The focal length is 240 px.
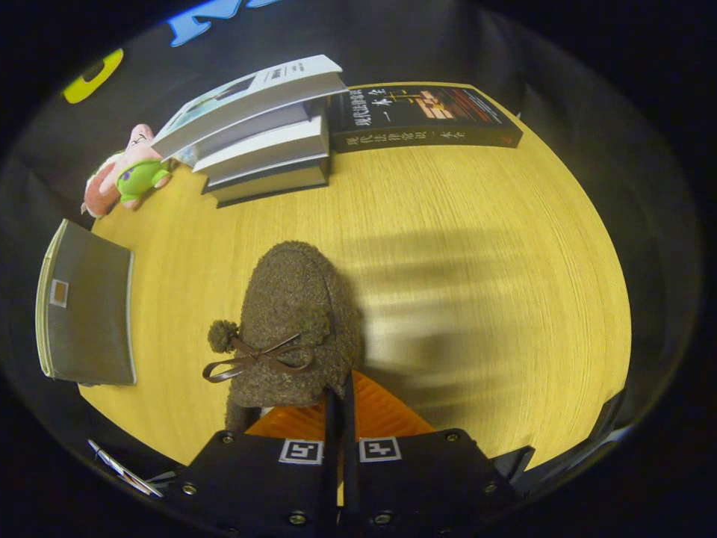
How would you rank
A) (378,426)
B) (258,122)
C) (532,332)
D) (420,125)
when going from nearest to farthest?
(378,426), (532,332), (258,122), (420,125)

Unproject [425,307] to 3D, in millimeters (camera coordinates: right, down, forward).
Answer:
(58, 38, 204)

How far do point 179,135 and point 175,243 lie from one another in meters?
0.19

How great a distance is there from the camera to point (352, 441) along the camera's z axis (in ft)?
0.23

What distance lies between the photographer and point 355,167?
0.28 m

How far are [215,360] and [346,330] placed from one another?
18.0cm

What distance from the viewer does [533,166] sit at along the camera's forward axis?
0.790ft

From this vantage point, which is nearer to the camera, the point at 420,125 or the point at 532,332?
the point at 532,332

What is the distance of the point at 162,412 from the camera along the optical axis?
0.20 meters

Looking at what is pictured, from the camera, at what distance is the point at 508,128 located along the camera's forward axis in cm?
22.8

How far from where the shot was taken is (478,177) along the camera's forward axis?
24.6 centimetres

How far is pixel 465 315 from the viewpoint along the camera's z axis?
0.20m

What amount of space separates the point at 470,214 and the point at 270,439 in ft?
0.85

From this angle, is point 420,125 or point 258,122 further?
point 420,125

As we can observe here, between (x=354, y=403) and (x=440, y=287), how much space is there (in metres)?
0.14

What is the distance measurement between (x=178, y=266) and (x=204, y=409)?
221 millimetres

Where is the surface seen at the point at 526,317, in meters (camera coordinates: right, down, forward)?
(0.155, 0.049, 0.182)

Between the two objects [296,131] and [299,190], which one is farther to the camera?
[299,190]

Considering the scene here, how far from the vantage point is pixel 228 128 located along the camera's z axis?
8.18 inches

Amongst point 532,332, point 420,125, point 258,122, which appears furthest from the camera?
point 420,125

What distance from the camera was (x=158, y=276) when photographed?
10.95 inches

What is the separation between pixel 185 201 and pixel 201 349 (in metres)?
0.28

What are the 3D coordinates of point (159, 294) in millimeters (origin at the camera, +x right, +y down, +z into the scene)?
(-285, 39, 266)
